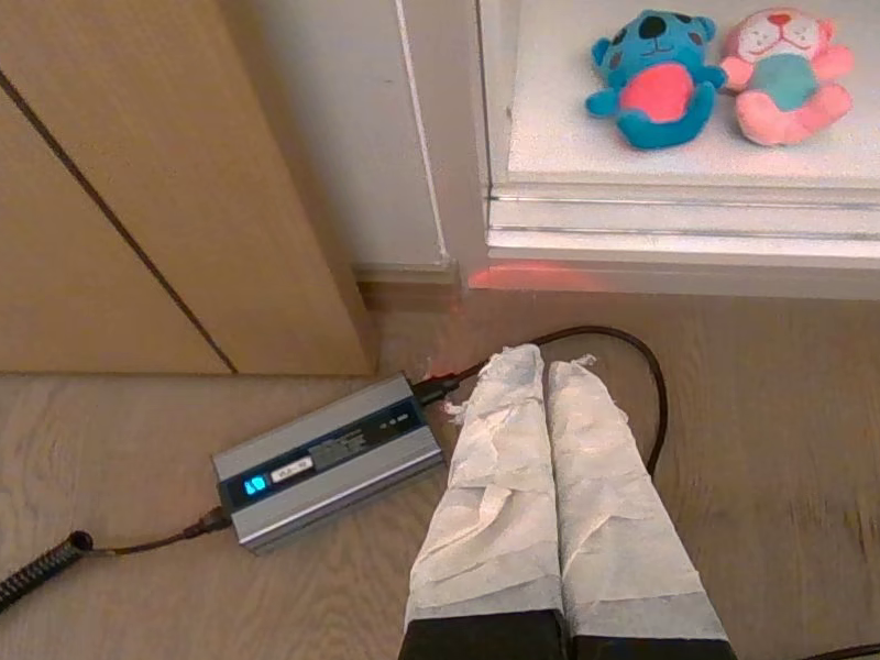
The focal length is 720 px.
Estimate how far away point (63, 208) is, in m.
0.564
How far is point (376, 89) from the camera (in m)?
0.600
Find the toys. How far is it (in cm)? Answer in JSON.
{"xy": [658, 79], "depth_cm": 79.5}
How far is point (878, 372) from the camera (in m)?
0.802
